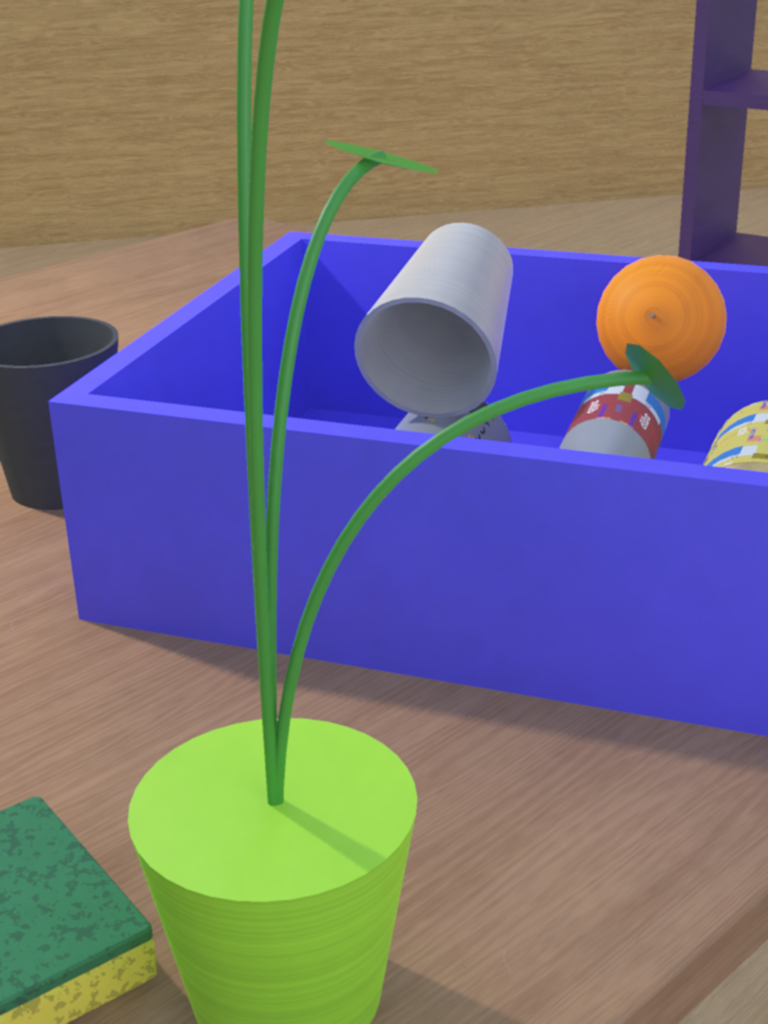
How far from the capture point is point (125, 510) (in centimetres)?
68.4

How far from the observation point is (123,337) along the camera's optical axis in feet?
3.624

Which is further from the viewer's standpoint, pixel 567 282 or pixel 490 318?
pixel 567 282

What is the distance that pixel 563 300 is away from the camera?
2.848 feet

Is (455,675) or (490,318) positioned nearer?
(455,675)

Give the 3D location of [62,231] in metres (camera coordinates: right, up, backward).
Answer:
(-0.873, 0.761, -3.853)

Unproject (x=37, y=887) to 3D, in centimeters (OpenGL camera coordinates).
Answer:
(-12.5, -13.5, -51.1)

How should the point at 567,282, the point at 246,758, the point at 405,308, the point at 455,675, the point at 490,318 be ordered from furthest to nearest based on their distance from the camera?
the point at 567,282, the point at 405,308, the point at 490,318, the point at 455,675, the point at 246,758

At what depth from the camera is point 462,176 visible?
4015 mm

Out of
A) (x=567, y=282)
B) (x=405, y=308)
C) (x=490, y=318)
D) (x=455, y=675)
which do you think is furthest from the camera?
(x=567, y=282)

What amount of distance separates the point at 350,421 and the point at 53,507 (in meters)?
0.208

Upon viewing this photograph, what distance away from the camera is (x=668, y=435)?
0.884 m

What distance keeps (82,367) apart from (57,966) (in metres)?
0.401

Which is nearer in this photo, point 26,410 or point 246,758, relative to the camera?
point 246,758

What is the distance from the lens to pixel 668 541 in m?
0.596

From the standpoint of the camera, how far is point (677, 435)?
0.882 metres

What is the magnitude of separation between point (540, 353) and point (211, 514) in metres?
0.301

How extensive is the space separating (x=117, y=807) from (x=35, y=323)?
37.2 cm

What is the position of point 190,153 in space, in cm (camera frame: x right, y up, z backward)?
(-52.2, 96.8, -383.2)

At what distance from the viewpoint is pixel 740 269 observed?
0.828 m

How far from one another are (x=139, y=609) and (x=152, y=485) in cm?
7.2

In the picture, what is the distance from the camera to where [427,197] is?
13.192ft

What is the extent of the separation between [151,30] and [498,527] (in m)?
3.365
